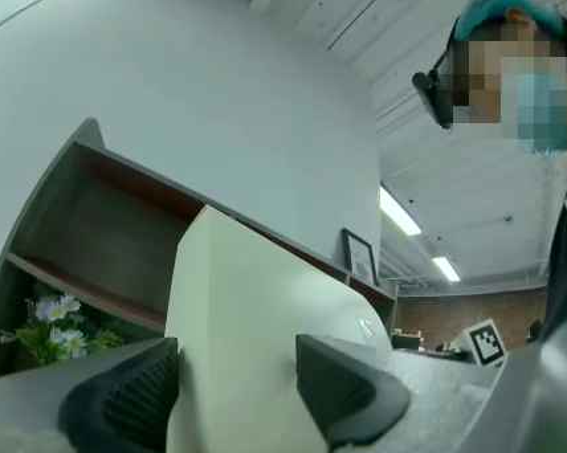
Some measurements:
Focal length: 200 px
**Can you tell if the spot at (194, 66) is closer to the camera than the spot at (85, 276)? (Y/N)**
N

**How far does the camera sit from the spot at (247, 149), in millimetres?**
569 mm

**Farther one, the spot at (101, 164) or the spot at (62, 311)?**
the spot at (101, 164)

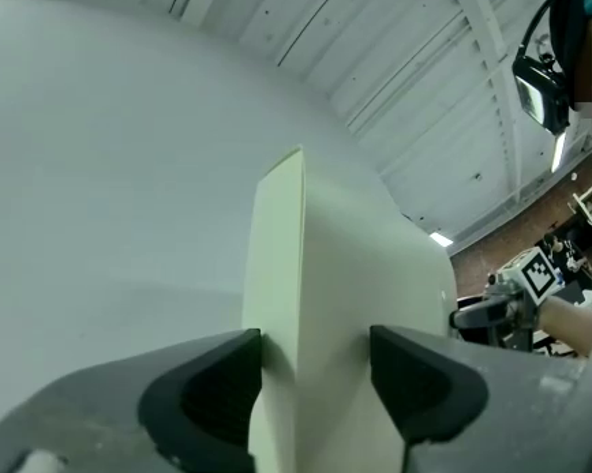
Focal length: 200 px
**Can you tell if the spot at (389, 67) is closer to the camera than the spot at (123, 284)? (Y/N)**
N

**How far does the camera sit from the spot at (424, 210), in millimetres?**
2965 mm

**Farther one, the spot at (448, 59) or the spot at (465, 222)?**
the spot at (465, 222)

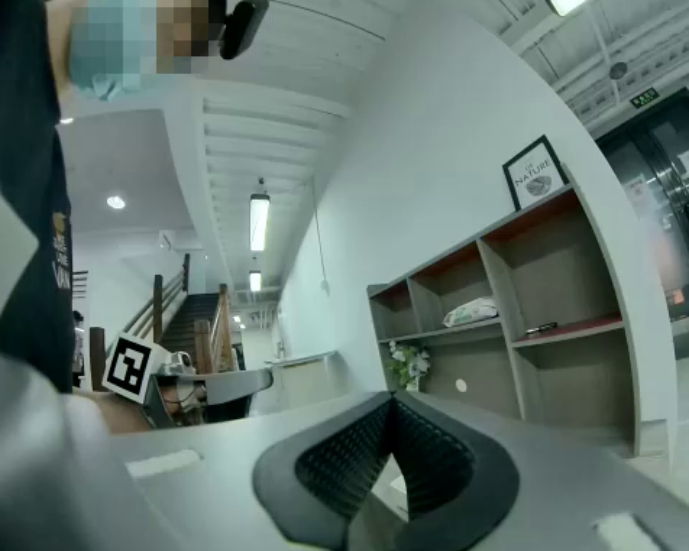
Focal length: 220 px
**Can you tell if the spot at (520, 392) is closer to the camera than the spot at (527, 334)? (Y/N)**
Y

**How far does the camera sit from the spot at (492, 362), in millimetres?**
544 mm

**Farther one, the spot at (361, 155) or the spot at (401, 329)?**
the spot at (361, 155)

